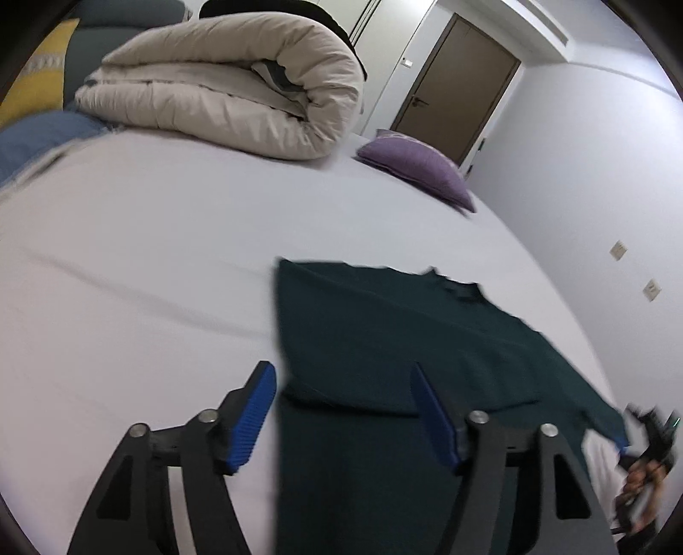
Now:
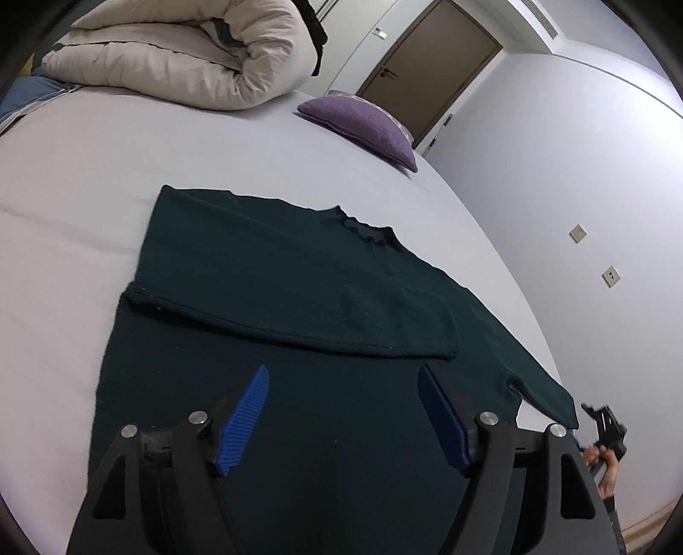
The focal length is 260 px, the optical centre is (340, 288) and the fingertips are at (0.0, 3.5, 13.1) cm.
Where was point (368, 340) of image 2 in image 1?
[485, 398]
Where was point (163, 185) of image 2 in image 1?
[277, 258]
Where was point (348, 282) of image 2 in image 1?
[461, 347]
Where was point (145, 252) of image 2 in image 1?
[290, 341]
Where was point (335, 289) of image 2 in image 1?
[454, 355]
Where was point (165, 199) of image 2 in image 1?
[290, 277]
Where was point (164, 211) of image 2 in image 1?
[294, 292]
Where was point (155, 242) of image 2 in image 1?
[296, 328]
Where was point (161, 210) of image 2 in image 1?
[289, 291]
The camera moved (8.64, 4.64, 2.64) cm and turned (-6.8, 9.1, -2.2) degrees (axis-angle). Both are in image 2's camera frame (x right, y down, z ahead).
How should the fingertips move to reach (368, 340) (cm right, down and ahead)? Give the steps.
Same point in image 1: (485, 398)
Lens distortion: too large to triangulate
Depth by eye: about 23.9 cm
Right of the camera = (x - centre x) * depth / focal length = (368 - 340) * 23.9 / 260 = 2.6 cm
Down from the camera = (y - centre y) * depth / focal length = (340 - 288) * 23.9 / 260 = 4.8 cm
From the fingertips = (right, down, depth) - fingertips = (2.6, 4.8, 23.9) - (0.0, 3.5, 13.1) = (2.6, 1.3, 10.8) cm
Is that point where the fingertips would close? no
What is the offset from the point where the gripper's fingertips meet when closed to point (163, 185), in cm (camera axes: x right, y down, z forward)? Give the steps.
Same point in image 1: (277, 258)
Lens distortion: too large to triangulate
Depth by eye: about 21.4 cm
Right of the camera: about -19.0 cm
Down from the camera: about -11.0 cm
From the fingertips = (right, down, depth) - fingertips = (-19.0, -11.0, 21.4) - (0.0, 3.5, 13.1) = (-19.0, -14.5, 8.3) cm
Is that point where the fingertips would close? no
